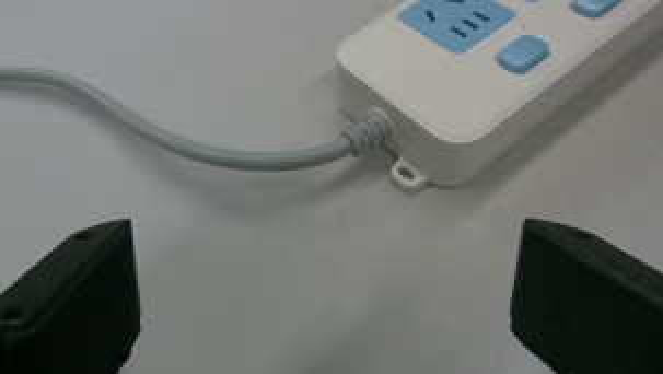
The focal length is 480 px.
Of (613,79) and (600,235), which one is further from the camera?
(613,79)

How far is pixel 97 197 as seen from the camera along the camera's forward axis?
19.6cm

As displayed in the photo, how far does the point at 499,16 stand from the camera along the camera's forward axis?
197mm

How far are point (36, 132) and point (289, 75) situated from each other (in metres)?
0.126

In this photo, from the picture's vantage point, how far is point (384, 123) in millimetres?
182

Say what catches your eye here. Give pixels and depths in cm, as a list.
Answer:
- rounded power strip (526, 47): 18.4 cm

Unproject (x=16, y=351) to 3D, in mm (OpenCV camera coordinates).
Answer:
(-41, 21, 57)

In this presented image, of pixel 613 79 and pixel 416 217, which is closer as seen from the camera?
pixel 416 217

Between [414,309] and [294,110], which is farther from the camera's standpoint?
[294,110]

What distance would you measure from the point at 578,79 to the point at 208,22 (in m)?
0.179

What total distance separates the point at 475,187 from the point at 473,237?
0.073 ft

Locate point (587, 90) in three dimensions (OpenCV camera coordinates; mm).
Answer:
(106, -40, 210)

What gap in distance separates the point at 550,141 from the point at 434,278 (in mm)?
77

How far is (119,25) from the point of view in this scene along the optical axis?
0.857ft

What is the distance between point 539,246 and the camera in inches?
3.66

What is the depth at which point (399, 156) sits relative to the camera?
191 mm

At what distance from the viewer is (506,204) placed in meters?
0.181

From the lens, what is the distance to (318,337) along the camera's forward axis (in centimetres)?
15.7
